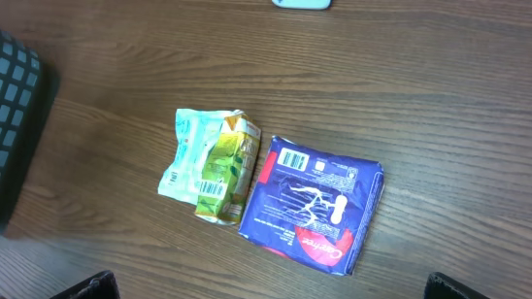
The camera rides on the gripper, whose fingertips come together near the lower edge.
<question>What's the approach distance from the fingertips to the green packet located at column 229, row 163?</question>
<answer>0.275 metres</answer>
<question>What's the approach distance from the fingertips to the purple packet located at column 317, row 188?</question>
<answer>0.220 metres</answer>
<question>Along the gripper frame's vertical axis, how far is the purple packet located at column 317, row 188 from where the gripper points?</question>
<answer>down by 0.079 metres</answer>
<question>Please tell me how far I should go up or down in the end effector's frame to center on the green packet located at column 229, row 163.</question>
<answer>down by 0.075 metres</answer>
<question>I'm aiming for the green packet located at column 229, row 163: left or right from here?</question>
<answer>left</answer>
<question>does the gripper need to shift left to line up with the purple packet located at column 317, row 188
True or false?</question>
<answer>false</answer>
